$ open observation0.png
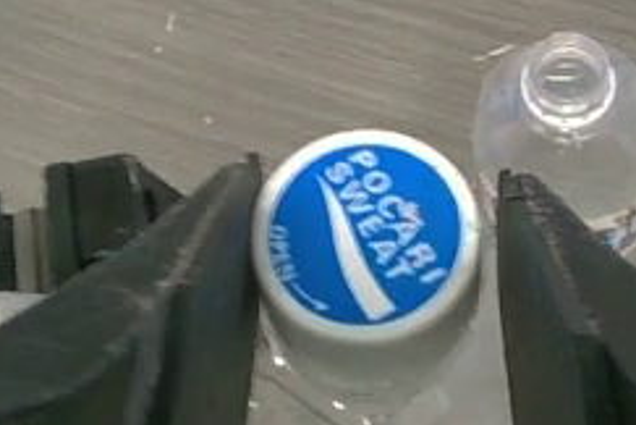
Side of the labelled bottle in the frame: right.
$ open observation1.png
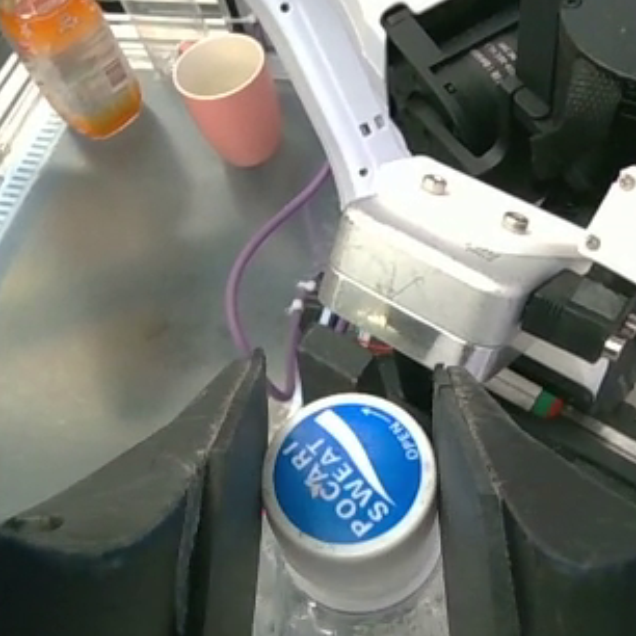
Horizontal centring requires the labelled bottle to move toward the right.
